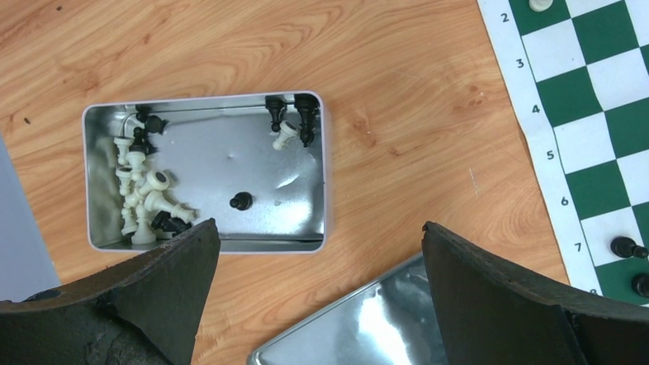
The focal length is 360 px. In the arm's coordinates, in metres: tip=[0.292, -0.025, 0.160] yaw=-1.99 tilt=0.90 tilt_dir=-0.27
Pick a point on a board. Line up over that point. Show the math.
Board: at (580, 51)
Spot straight below the gripper: (353, 207)
Gap right in the image ≈ 0.170 m
Gap up in the image ≈ 0.120 m
Image right, in the arm's axes = (cos(yaw), sin(yaw)) = (cos(-1.99), sin(-1.99)) = (-0.407, -0.913)
Image up, in the arm's axes = (-sin(yaw), cos(yaw)) = (0.913, -0.407)
Move = gap right * image right + gap up * image up = 0.170 * (-0.407, -0.913) + 0.120 * (0.913, -0.407) = (0.040, -0.204) m
Target = tip + move = (0.292, -0.025) + (0.040, -0.204) = (0.332, -0.229) m
Length of the move = sqrt(0.040^2 + (-0.204)^2) = 0.208 m
Lined up to begin with (within 0.02 m)? 0.208 >= 0.02, so no
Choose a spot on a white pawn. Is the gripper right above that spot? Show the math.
White pawn: at (155, 202)
Spot straight below the gripper: (353, 207)
Gap right in the image ≈ -0.165 m
Gap up in the image ≈ 0.002 m
Image right, in the arm's axes = (cos(yaw), sin(yaw)) = (cos(-1.99), sin(-1.99)) = (-0.407, -0.913)
Image up, in the arm's axes = (-sin(yaw), cos(yaw)) = (0.913, -0.407)
Move = gap right * image right + gap up * image up = -0.165 * (-0.407, -0.913) + 0.002 * (0.913, -0.407) = (0.069, 0.150) m
Target = tip + move = (0.292, -0.025) + (0.069, 0.150) = (0.361, 0.125) m
Length of the move = sqrt(0.069^2 + 0.150^2) = 0.165 m
Lined up (within 0.02 m)? 0.165 >= 0.02, so no
